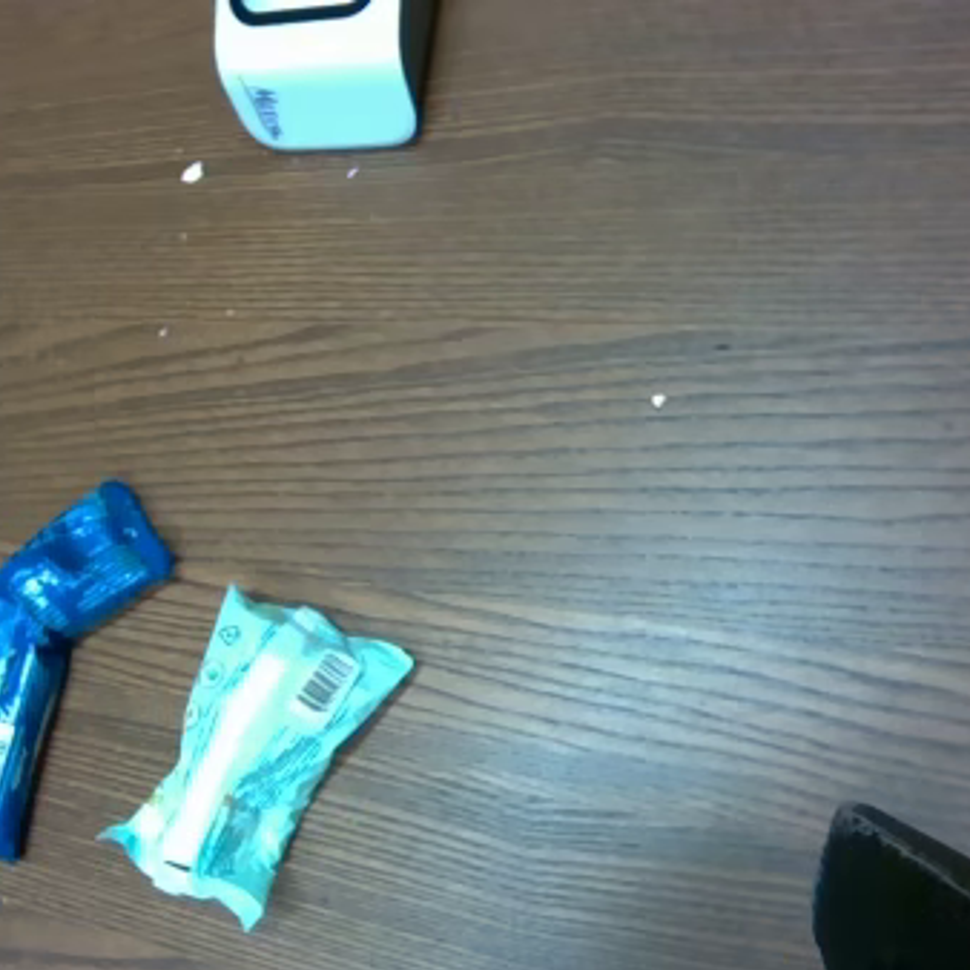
Looking at a transparency of this image from the side where it reads correctly, is the white barcode scanner near (x=322, y=58) to the right or left? Answer: Left
Which side of the photo, top or bottom, should a crop start from so that the teal packet near (x=297, y=678) disappears before the white barcode scanner near (x=322, y=58)? Answer: Bottom
If a banner gradually covered the image from the bottom up, which of the teal packet near (x=297, y=678) or the white barcode scanner near (x=322, y=58) would be hidden first? Answer: The teal packet
